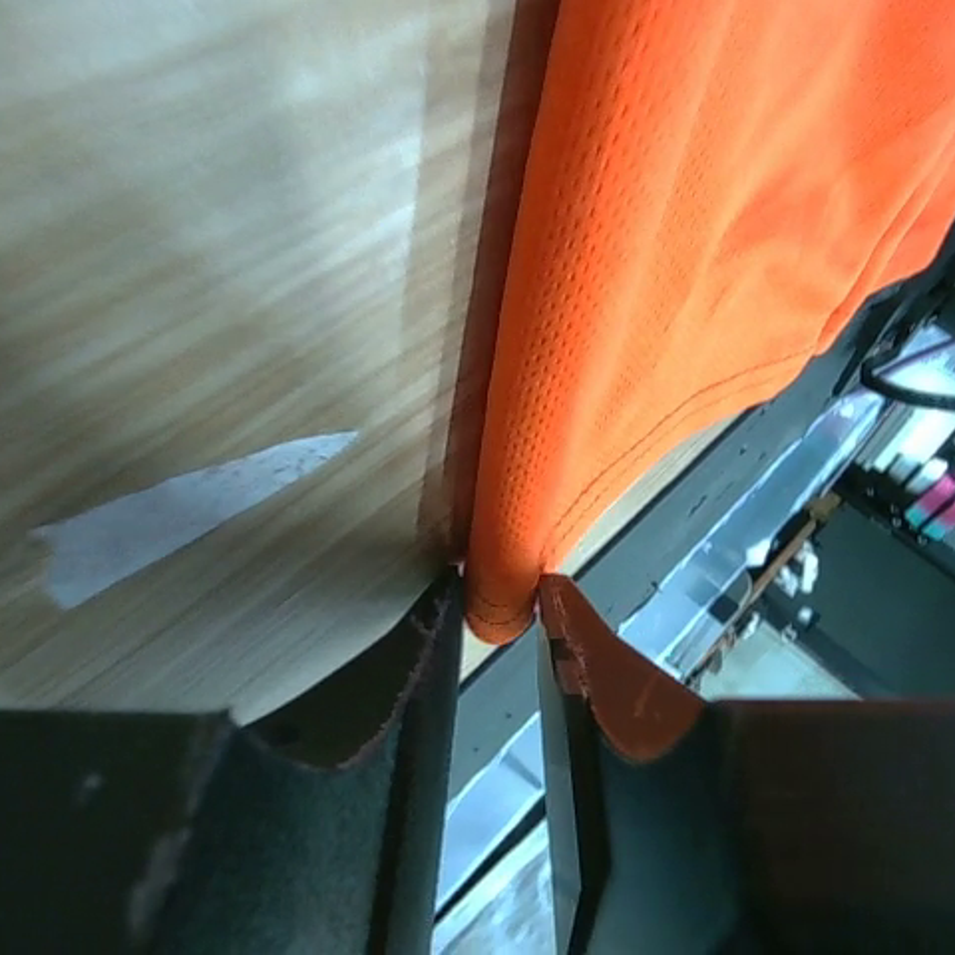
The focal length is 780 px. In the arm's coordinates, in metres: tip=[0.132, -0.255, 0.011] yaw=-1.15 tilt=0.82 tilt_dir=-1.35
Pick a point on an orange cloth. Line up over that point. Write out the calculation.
Orange cloth: pixel (747, 164)
Where the gripper would land: (499, 577)
Error right in the picture ≈ 0.062 m
Error up in the picture ≈ 0.056 m
Picture right, in the arm's axes = (cos(yaw), sin(yaw)) = (cos(-1.15), sin(-1.15)) = (0.408, -0.913)
Picture up, in the arm's axes = (-sin(yaw), cos(yaw)) = (0.913, 0.408)
Move = error right × picture right + error up × picture up = 0.062 × (0.408, -0.913) + 0.056 × (0.913, 0.408) = (0.076, -0.034) m
Goal = tip + move = (0.132, -0.255) + (0.076, -0.034) = (0.208, -0.289) m
Length of the move = √(0.076² + (-0.034)²) = 0.083 m
Lined up to begin with (within 0.02 m)? 0.083 ≥ 0.02, so no
